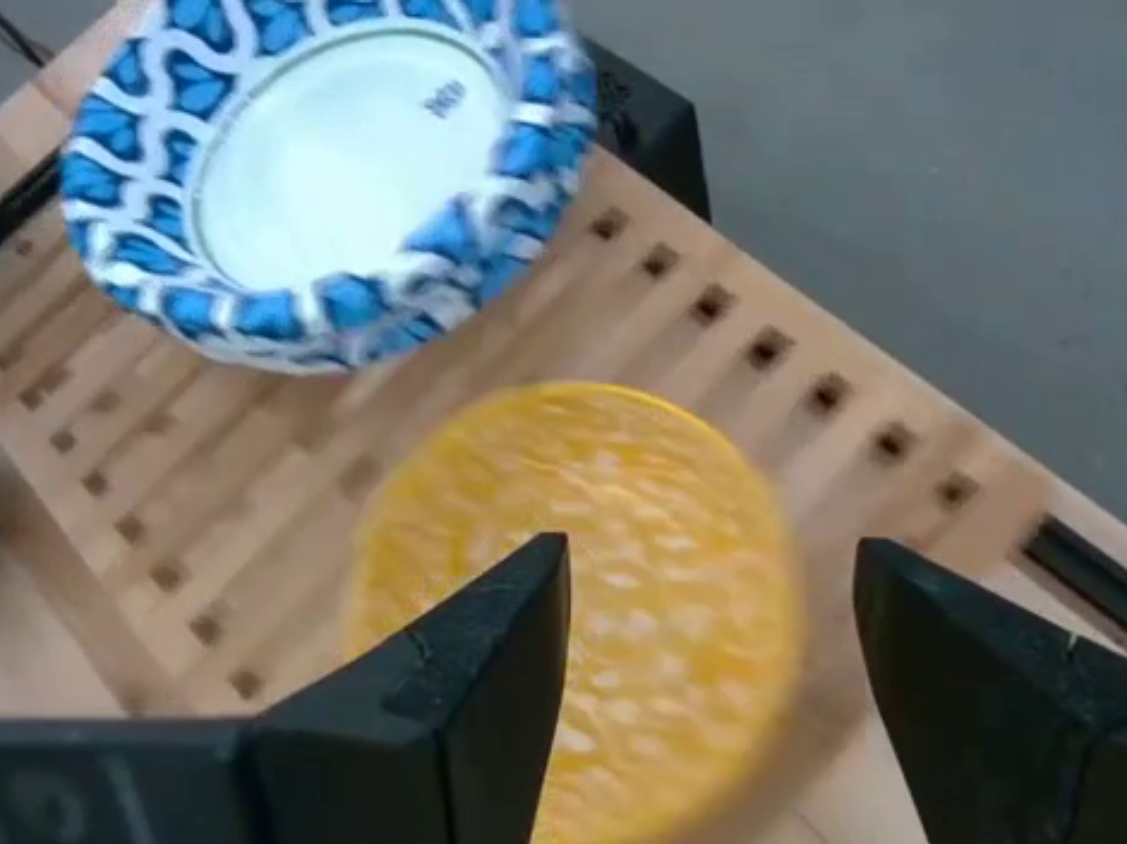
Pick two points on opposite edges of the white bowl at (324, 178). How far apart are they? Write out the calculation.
True span: about 18.4 cm
Edges: (58, 187), (576, 187)
Span in the image = 576 - 58 = 518 px
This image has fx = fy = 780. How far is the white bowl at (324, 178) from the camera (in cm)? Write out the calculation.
Distance from the camera = focal length * true span / span in the image = 780 * 18.4 / 518 = 27.7 cm
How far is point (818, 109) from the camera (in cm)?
137.6
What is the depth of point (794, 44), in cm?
143.0
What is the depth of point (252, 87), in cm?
30.0
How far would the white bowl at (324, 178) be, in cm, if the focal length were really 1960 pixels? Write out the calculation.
Distance from the camera = focal length * true span / span in the image = 1960 * 18.4 / 518 = 69.6 cm
